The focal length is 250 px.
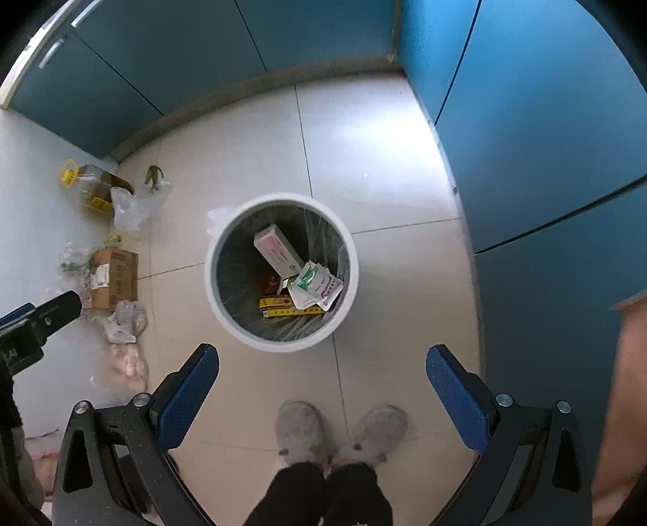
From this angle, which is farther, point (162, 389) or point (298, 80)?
point (298, 80)

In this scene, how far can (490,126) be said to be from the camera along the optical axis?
0.293 m

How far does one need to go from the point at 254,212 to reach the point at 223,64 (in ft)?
1.812

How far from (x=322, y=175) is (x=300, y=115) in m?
0.231

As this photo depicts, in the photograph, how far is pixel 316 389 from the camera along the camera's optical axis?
58.5cm

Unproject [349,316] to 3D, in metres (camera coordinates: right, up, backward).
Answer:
(0.057, -0.106, -0.590)

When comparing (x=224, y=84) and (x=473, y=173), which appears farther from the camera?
(x=224, y=84)

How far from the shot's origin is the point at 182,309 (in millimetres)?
662

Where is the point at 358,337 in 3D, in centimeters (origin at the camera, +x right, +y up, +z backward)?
(7.7, -15.6, -58.3)

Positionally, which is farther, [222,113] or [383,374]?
[222,113]

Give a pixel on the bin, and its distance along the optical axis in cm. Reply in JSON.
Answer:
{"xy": [347, 283], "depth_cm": 36.3}

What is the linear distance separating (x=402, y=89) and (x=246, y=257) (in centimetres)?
68.3

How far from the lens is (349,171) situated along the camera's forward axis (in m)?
0.622

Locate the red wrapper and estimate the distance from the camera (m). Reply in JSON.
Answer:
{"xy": [269, 281], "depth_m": 0.551}

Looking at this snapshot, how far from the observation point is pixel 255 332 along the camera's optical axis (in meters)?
0.390

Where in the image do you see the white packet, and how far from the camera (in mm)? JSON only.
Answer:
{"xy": [317, 285], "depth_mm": 451}

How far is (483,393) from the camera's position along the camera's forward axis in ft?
0.231

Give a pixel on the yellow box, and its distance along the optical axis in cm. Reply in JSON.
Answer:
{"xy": [289, 310], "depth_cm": 47.8}

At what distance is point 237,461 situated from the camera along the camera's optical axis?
1.950 ft

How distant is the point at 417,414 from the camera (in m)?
0.540

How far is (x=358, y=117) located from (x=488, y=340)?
66.8cm

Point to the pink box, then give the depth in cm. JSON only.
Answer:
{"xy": [277, 249], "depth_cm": 44.9}
